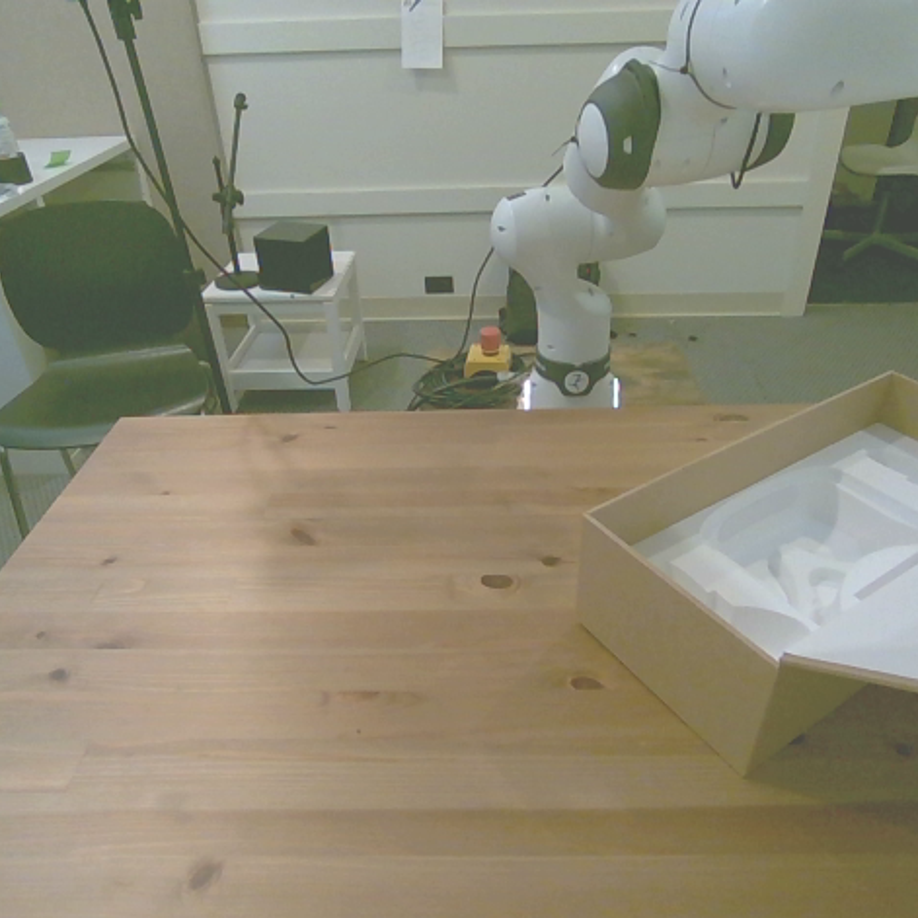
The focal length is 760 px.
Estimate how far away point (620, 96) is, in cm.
70.4
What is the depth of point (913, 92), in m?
0.56
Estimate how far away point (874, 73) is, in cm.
55.9
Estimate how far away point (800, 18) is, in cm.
54.9
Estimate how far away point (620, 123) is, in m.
0.71
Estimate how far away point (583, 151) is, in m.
0.76
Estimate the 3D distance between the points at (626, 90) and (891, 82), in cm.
22.5
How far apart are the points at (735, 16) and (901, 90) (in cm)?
13.4
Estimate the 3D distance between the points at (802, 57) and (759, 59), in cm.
3.0
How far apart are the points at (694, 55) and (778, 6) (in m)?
0.10
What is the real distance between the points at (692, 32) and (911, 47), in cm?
17.0
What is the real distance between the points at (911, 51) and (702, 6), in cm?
16.7
